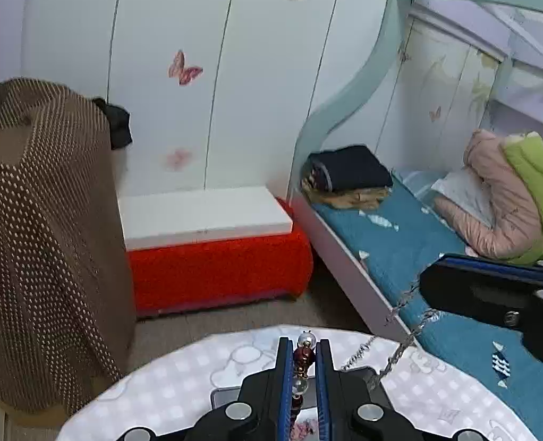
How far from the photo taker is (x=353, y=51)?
3.924 ft

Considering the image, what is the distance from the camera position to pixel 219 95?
1.15 meters

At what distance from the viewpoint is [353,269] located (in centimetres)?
102.3

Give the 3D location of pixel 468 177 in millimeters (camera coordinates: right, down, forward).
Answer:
(851, -218, 1241)

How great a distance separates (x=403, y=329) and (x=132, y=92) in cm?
116.5

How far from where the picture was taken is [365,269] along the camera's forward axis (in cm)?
97.9

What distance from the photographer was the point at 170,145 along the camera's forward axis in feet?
3.91

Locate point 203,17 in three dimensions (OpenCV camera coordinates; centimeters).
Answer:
(-25.0, -71.9, 96.9)

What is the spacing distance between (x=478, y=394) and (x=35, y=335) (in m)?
0.71

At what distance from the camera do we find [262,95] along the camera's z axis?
1.20 m

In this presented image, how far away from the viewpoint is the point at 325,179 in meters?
1.18

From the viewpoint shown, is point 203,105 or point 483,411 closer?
point 483,411

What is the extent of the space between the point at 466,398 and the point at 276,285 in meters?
0.99

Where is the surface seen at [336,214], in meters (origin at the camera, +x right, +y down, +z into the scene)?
(0.238, -0.025, 1.195)

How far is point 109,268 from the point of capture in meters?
0.77

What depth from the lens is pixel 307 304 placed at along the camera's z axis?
1.35 meters

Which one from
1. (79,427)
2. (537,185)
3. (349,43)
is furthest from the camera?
(349,43)

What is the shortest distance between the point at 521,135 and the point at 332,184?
0.85 meters

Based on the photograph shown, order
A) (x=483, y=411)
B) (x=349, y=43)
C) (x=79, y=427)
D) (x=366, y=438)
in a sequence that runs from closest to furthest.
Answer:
(x=366, y=438)
(x=79, y=427)
(x=483, y=411)
(x=349, y=43)

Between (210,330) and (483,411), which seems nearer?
(483,411)

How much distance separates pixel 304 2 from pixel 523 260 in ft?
4.29

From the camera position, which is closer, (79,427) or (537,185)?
(79,427)

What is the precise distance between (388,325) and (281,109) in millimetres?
899
